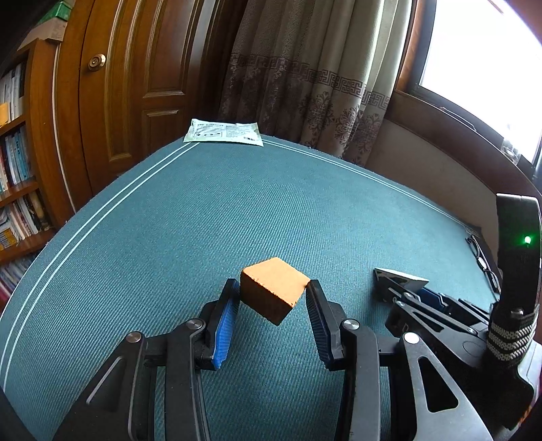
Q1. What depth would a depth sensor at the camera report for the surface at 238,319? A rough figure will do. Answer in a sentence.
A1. The camera depth at the surface at 238,319 is 0.14 m.

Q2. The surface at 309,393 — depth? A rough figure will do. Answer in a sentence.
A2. From the viewpoint of this photo, the surface at 309,393 is 0.10 m away.

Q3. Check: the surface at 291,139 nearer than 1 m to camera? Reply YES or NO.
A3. YES

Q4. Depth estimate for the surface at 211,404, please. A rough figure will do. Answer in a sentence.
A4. The surface at 211,404 sits 0.09 m from the camera.

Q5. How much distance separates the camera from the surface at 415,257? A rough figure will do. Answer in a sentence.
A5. From the lens, the surface at 415,257 is about 0.23 m away.

